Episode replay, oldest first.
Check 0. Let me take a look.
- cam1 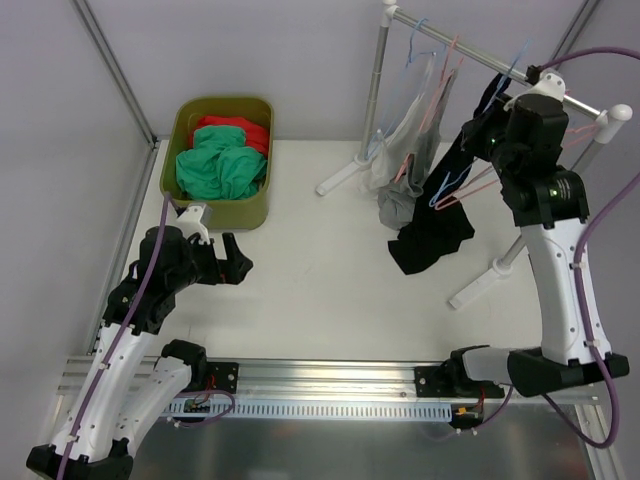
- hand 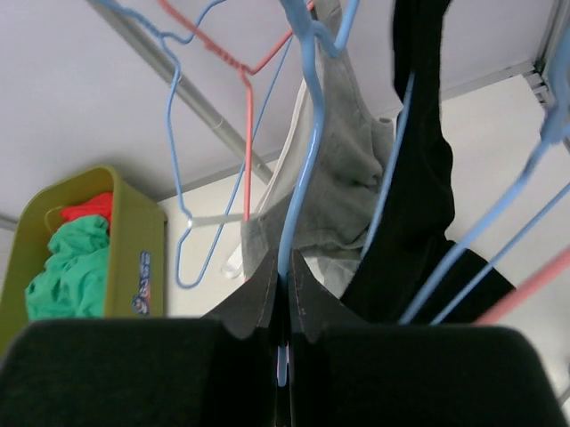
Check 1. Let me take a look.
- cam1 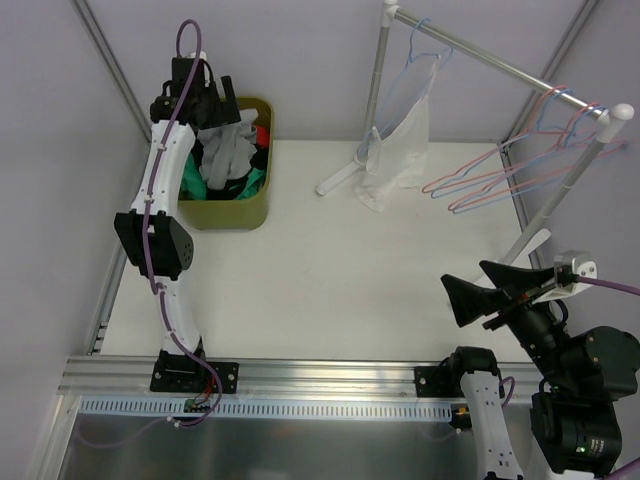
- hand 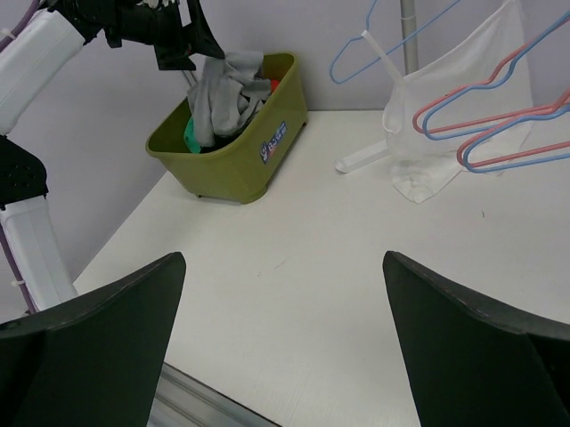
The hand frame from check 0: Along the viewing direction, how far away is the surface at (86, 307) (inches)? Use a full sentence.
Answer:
Along the camera's viewing axis, the surface at (86, 307) is 24 inches out.
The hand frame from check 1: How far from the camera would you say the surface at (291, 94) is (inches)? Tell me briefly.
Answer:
The depth at the surface at (291, 94) is 31 inches.
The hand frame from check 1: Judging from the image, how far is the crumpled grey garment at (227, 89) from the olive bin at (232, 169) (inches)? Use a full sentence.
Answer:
The segment joining the crumpled grey garment at (227, 89) and the olive bin at (232, 169) has a length of 7 inches.
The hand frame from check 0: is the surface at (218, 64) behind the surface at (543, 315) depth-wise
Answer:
yes
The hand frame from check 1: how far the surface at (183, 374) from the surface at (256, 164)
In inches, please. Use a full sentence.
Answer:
The surface at (183, 374) and the surface at (256, 164) are 16 inches apart.
